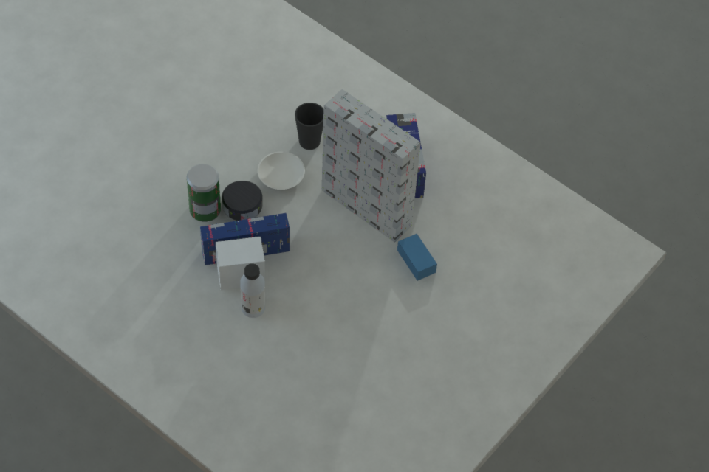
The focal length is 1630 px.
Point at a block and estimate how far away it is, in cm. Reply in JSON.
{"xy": [416, 257], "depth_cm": 332.6}
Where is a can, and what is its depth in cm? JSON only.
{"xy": [204, 192], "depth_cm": 330.8}
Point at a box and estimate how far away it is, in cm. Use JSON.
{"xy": [249, 228], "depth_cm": 328.6}
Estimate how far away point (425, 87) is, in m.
4.617
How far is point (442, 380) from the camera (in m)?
3.205
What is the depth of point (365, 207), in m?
3.370
